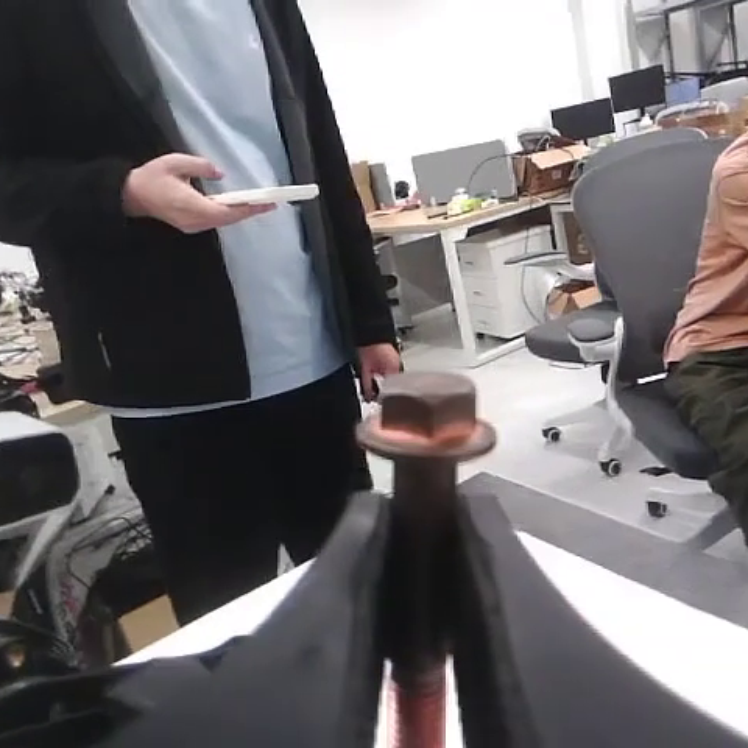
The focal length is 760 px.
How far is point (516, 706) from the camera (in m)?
0.07
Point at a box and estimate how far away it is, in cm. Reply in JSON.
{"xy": [547, 170], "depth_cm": 352.6}
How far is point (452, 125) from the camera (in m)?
4.92
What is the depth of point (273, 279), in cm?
103.6
